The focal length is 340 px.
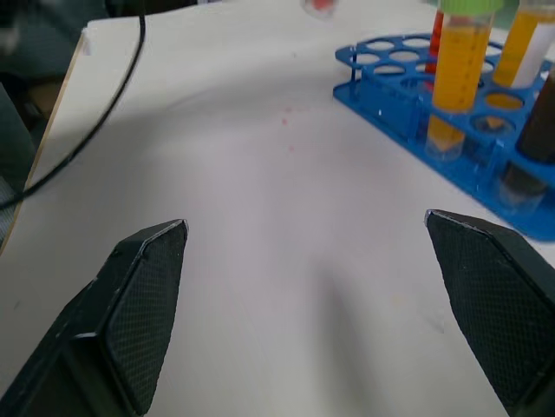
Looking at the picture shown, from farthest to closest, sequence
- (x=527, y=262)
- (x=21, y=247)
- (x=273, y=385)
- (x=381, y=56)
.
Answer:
(x=381, y=56)
(x=21, y=247)
(x=273, y=385)
(x=527, y=262)

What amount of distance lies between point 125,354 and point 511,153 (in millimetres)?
221

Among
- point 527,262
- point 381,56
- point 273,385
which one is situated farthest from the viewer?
point 381,56

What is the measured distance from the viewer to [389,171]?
271 mm

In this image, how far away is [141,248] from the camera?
0.07m

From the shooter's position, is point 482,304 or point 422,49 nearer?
point 482,304

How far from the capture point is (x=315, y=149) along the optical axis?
29.5 cm

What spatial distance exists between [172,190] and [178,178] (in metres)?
0.01

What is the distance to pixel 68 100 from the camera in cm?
39.5

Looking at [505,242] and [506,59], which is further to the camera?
[506,59]

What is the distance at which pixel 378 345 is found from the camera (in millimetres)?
165

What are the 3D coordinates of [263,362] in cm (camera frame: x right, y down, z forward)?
(-0.5, 7.3, 16.3)

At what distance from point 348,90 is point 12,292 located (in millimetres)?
323

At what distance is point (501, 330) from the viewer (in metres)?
0.07

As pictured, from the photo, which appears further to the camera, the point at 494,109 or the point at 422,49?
the point at 422,49

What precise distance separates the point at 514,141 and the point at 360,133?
0.421 ft

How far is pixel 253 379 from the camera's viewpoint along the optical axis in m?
0.16

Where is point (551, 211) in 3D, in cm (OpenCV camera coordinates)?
(17.5, 0.1, 21.3)

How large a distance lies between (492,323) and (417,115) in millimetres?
223

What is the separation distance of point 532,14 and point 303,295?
9.62 inches

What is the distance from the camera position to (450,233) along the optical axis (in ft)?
0.29

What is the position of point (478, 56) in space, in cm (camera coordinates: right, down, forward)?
(12.8, -9.6, 21.1)

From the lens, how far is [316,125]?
1.060 feet
